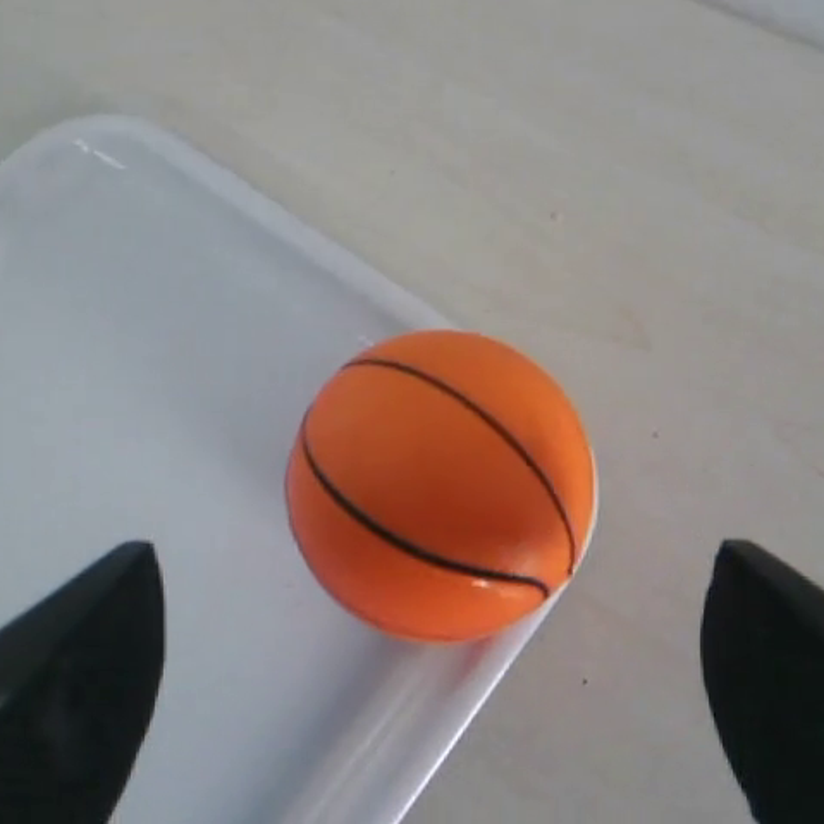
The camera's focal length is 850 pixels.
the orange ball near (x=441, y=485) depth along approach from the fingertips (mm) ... 26
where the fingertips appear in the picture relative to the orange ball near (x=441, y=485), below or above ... below
